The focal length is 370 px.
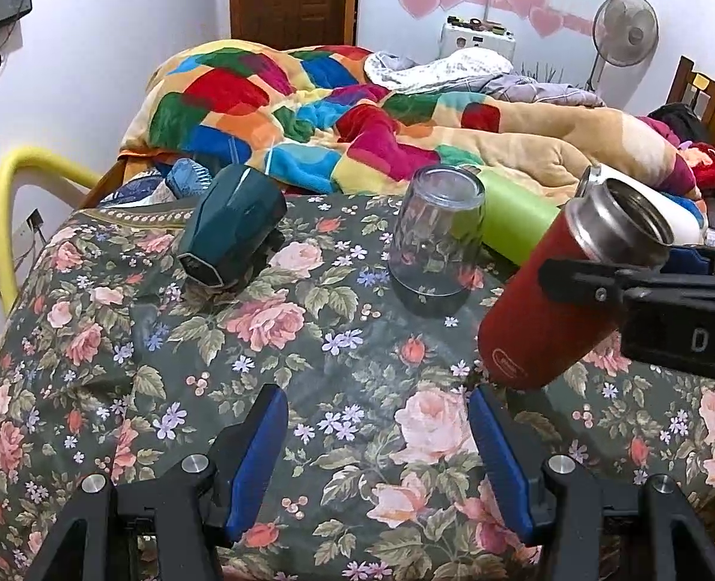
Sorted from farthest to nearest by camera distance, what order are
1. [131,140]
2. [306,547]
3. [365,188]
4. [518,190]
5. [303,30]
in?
[303,30] → [131,140] → [365,188] → [518,190] → [306,547]

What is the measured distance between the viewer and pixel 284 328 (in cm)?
27.2

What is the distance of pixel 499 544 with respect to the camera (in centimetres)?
16.9

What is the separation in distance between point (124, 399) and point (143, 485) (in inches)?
10.68

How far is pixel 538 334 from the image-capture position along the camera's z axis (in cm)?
15.6

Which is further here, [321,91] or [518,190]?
[321,91]

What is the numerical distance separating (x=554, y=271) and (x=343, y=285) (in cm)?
18.8

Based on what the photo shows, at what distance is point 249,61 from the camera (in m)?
0.713

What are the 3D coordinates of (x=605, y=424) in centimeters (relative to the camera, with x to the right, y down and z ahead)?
(18.1, 9.8, 21.3)

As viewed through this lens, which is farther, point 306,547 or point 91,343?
point 91,343

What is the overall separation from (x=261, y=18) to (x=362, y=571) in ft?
9.771

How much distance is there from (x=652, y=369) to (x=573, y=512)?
0.909ft

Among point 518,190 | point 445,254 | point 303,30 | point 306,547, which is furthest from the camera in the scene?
point 303,30

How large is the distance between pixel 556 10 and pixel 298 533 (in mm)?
2435

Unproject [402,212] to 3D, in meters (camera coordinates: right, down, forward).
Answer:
(0.034, -0.058, 0.272)

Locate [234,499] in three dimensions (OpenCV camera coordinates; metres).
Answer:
(-0.028, 0.045, 0.068)

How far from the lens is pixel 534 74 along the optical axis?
173.8 cm

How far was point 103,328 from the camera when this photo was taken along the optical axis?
311 millimetres

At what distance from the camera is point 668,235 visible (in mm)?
109

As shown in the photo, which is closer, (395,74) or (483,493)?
(483,493)

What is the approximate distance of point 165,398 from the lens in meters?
0.231

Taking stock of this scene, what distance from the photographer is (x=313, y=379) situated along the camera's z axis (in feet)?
0.804

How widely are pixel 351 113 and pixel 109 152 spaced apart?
4.251ft
